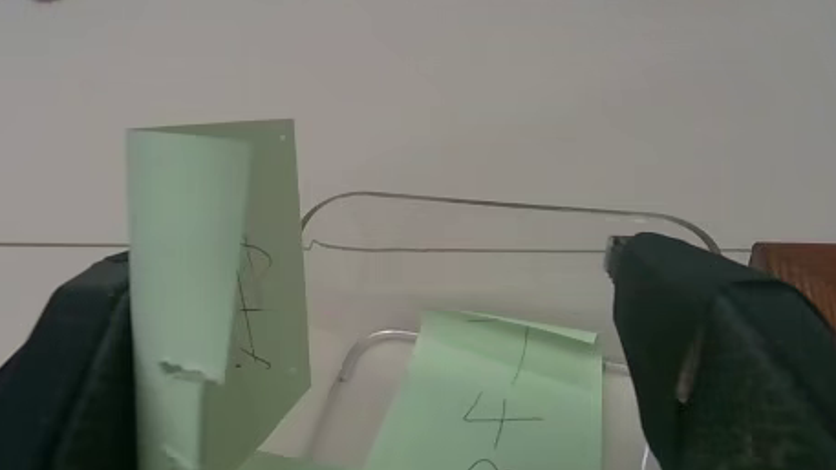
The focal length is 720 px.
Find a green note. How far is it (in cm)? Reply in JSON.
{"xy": [494, 421], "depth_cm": 19.8}
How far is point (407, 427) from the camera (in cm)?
20.3
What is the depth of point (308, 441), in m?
0.207
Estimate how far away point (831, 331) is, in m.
0.066
